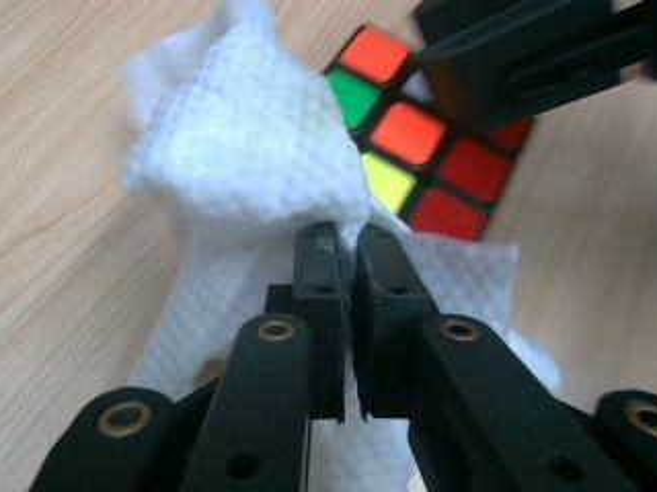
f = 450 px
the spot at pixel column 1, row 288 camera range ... 13.6 cm.
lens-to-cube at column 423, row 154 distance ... 11.1 cm.
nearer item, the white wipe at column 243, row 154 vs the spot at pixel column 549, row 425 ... The spot at pixel column 549, row 425.
